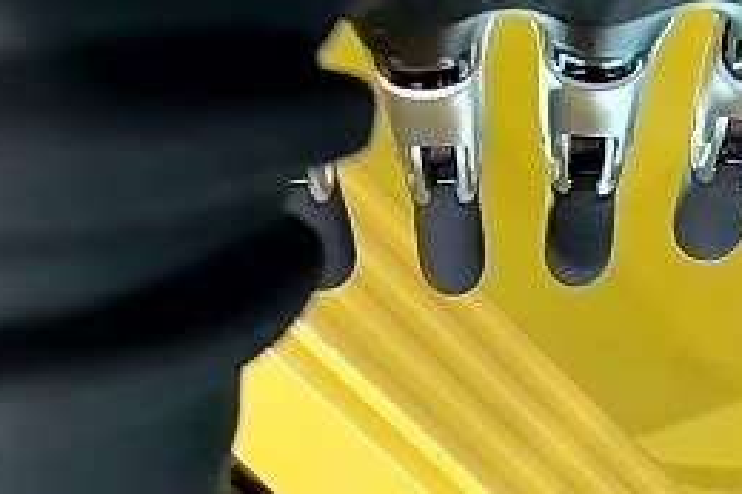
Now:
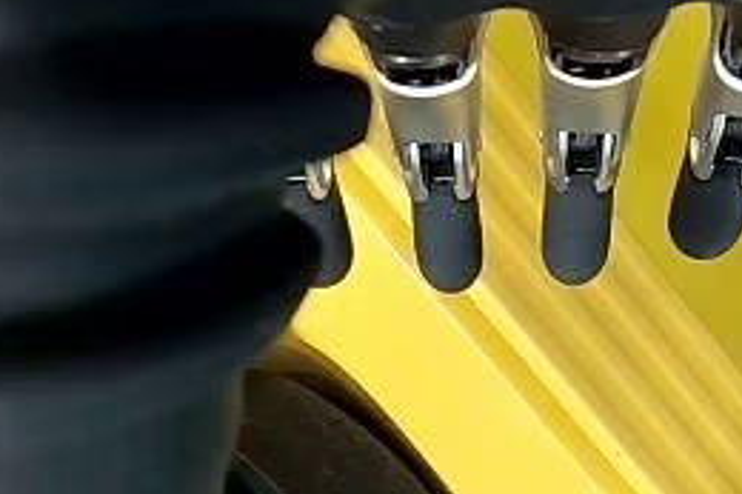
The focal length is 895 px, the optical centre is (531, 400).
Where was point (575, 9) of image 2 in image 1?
on the gripper
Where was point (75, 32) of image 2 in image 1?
on the gripper
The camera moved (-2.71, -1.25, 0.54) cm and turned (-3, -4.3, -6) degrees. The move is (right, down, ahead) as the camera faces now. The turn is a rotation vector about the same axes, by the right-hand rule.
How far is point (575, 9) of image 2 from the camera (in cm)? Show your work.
In image 1: it moves with the camera, so can't triangulate
Depth ≈ 8.9 cm
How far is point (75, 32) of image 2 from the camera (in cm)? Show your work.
In image 1: it moves with the camera, so can't triangulate
Depth ≈ 4.5 cm
